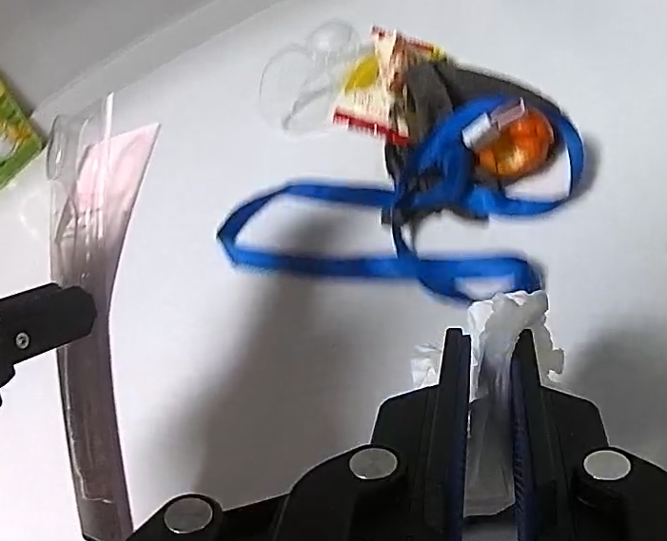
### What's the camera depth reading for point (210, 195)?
About 43cm from the camera.

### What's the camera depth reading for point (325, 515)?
About 7cm from the camera.

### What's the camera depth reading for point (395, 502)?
About 7cm from the camera.

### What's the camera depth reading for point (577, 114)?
About 33cm from the camera.

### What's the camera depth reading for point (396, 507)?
About 7cm from the camera.

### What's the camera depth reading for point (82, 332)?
About 20cm from the camera.

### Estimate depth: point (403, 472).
Estimated at 8cm.

